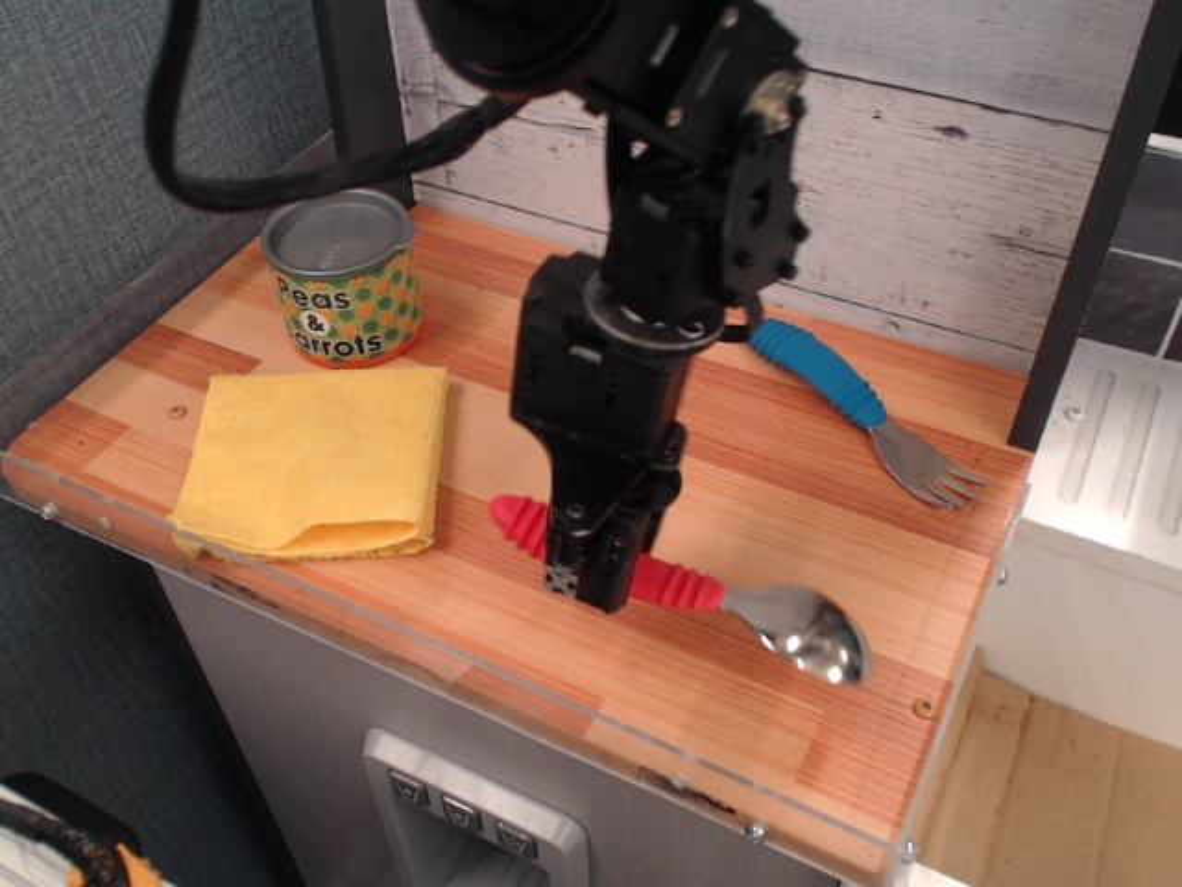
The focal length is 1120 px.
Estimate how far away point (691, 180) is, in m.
0.30
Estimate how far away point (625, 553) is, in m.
0.34
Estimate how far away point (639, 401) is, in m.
0.32
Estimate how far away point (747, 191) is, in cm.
27.5
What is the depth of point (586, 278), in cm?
32.4
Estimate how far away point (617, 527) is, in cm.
33.5
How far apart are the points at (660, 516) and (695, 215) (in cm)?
12.9
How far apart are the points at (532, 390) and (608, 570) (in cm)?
6.0
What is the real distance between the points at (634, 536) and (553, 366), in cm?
5.7
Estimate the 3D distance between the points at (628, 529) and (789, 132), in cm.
12.3
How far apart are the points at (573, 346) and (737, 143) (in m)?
0.08
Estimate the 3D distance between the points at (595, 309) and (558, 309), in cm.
1.2
